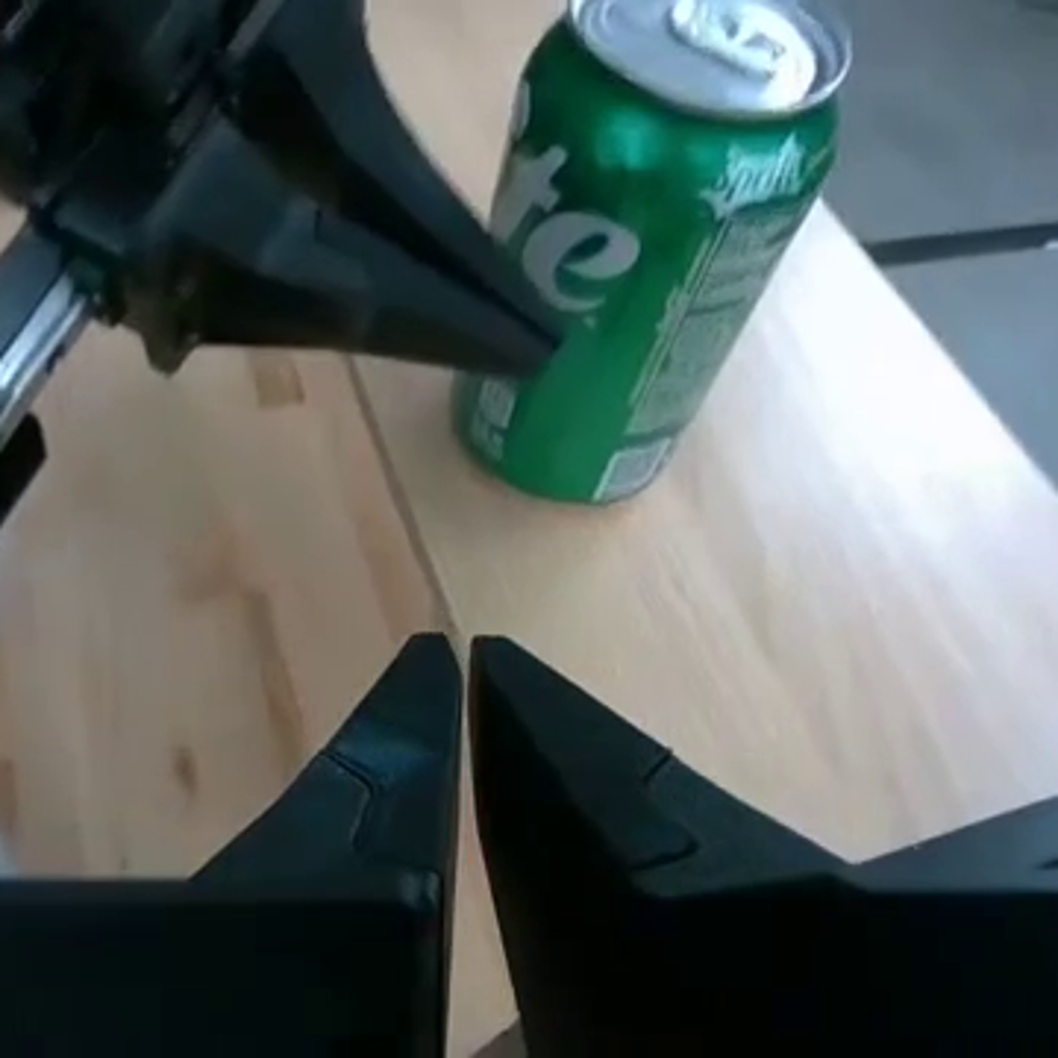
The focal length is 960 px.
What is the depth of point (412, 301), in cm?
17.4
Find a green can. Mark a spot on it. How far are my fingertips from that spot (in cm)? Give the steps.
Where the fingertips would meet: at (483, 680), depth ≈ 10.9 cm
Green can: at (668, 163), depth ≈ 18.2 cm
Ahead = object depth - fingertip depth = 18.2 - 10.9 = 7.3 cm
Right of the fingertips ≈ 4.3 cm
Down from the fingertips ≈ -8.6 cm
Straight-line distance = √(ahead² + right² + down²) = √(7.3² + 4.3² + (-8.6)²) = 12.1 cm
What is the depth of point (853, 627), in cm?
25.2
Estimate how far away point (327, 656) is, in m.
0.39
